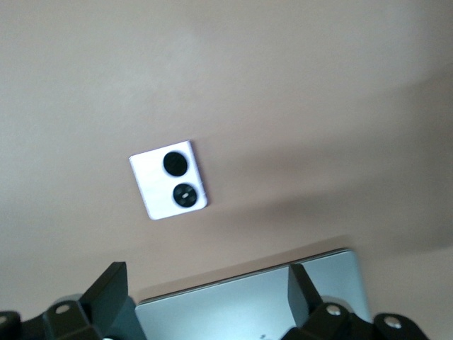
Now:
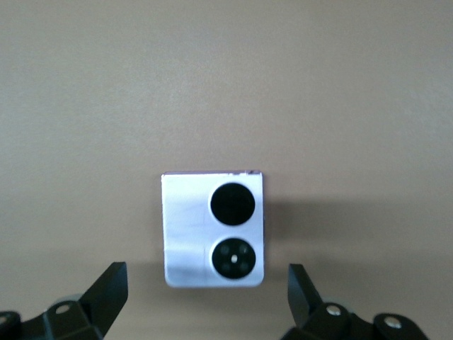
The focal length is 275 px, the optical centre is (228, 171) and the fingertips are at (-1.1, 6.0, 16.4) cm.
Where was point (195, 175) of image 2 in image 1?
[148, 152]
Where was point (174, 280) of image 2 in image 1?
[155, 216]
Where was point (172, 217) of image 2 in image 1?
[143, 180]
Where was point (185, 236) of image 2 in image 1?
[154, 189]
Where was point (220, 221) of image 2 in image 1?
[171, 175]
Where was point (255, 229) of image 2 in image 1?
[193, 176]
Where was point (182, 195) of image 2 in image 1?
[144, 166]
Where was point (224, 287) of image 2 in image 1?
[185, 213]
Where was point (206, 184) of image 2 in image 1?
[157, 156]
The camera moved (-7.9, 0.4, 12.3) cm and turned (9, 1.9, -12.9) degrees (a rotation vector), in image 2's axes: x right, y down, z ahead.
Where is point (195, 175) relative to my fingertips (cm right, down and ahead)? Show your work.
In image 1: (148, 152)
Lens distortion: small
With the camera's turn undone = (148, 152) rotated by (-9, -1.9, 12.9) degrees = (140, 176)
Shift in x = 140 − 195 = -55 px
Pixels from centre = 140 − 228 = -88 px
Depth = (focal length × move right − pixels from centre × move ahead) ÷ shift = (275 × (-7.9) − (-88) × 12.3) ÷ (-55) = (-2172.5 − (-1082.4)) ÷ (-55) = -1090.1 ÷ (-55) = 19.8 cm
Right of the camera = (x − centre x) × depth ÷ focal length = (195 − 228) × 19.8 ÷ 275 = -2.4 cm
Down from the camera = (y − centre y) × depth ÷ focal length = (175 − 171) × 19.8 ÷ 275 = 0.3 cm
From the fingertips = (right, down, depth) − fingertips = (-2.4, 0.3, 19.8) − (-1.1, 6.0, 16.4) = (-1.3, -5.7, 3.4) cm
Is that point where the fingertips would close? no
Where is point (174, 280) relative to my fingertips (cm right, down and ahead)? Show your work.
In image 1: (155, 216)
Lens distortion: small
With the camera's turn undone = (155, 216) rotated by (-9, -1.9, 12.9) degrees = (129, 243)
Shift in x = 129 − 174 = -45 px
Pixels from centre = 129 − 228 = -99 px
Depth = (focal length × move right − pixels from centre × move ahead) ÷ shift = (275 × (-7.9) − (-99) × 12.3) ÷ (-45) = (-2172.5 − (-1217.7)) ÷ (-45) = -954.8 ÷ (-45) = 21.2 cm
Right of the camera = (x − centre x) × depth ÷ focal length = (174 − 228) × 21.2 ÷ 275 = -4.2 cm
Down from the camera = (y − centre y) × depth ÷ focal length = (280 − 171) × 21.2 ÷ 275 = 8.4 cm
From the fingertips = (right, down, depth) − fingertips = (-4.2, 8.4, 21.2) − (-1.1, 6.0, 16.4) = (-3.1, 2.4, 4.8) cm
Is that point where the fingertips would close? no
